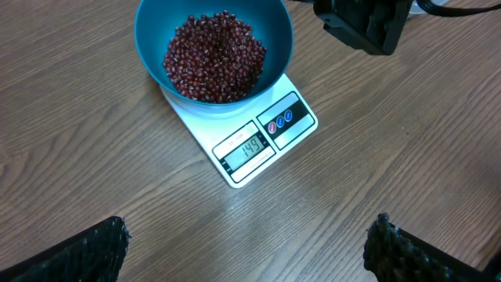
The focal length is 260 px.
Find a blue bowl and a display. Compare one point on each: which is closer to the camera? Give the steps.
Blue bowl: pixel (162, 15), depth ≈ 29.2 cm
Display: pixel (247, 150), depth ≈ 33.2 cm
Comparison: 29.2 < 33.2
Closer to the camera: blue bowl
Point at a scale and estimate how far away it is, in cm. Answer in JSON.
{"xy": [246, 133], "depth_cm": 33.4}
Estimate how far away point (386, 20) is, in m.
0.147
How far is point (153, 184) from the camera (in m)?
0.324
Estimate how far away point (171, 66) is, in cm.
30.5
